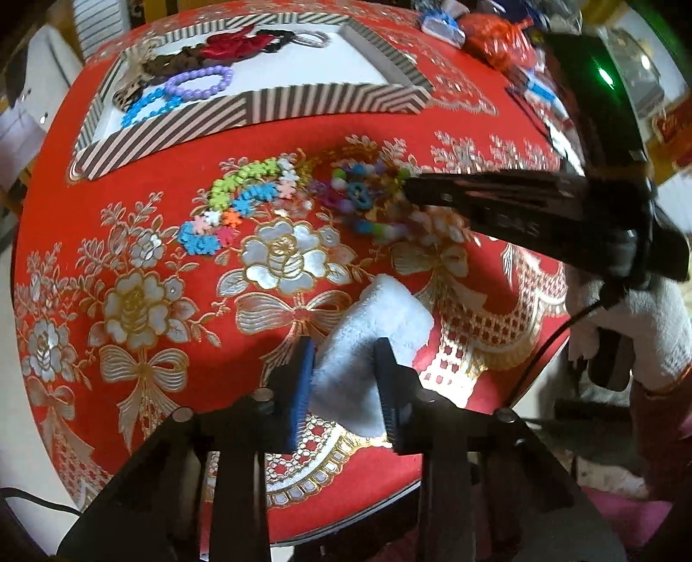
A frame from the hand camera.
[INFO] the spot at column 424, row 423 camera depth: 69 mm.
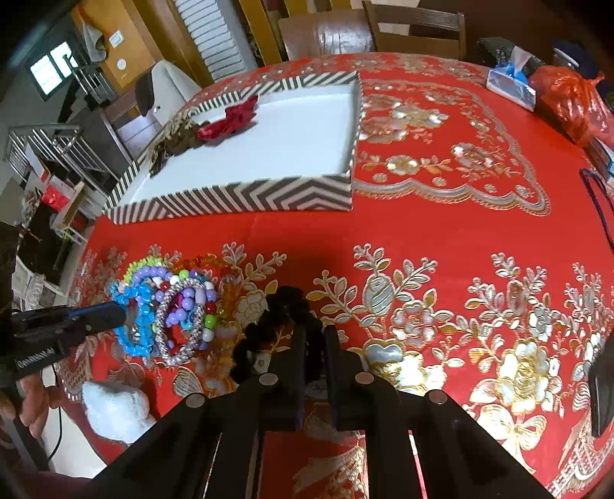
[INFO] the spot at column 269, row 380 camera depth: 79 mm.
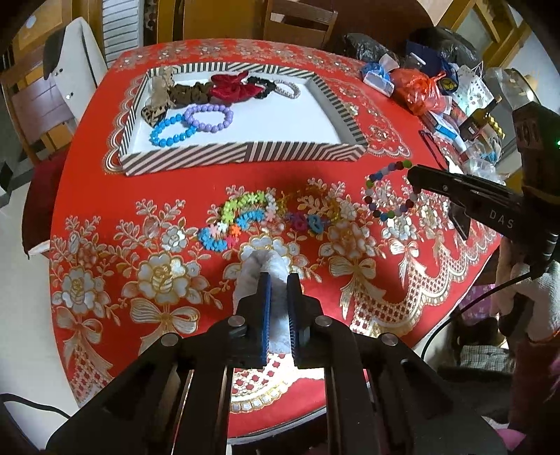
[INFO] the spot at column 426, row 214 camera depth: 321 mm.
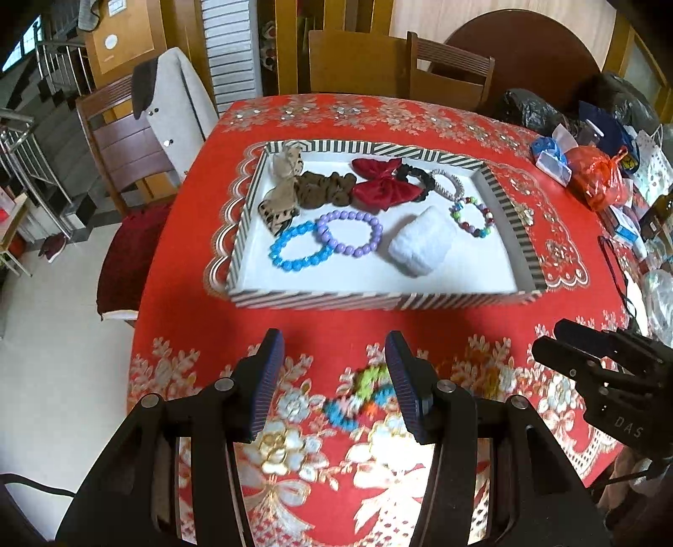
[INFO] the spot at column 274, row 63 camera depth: 826 mm.
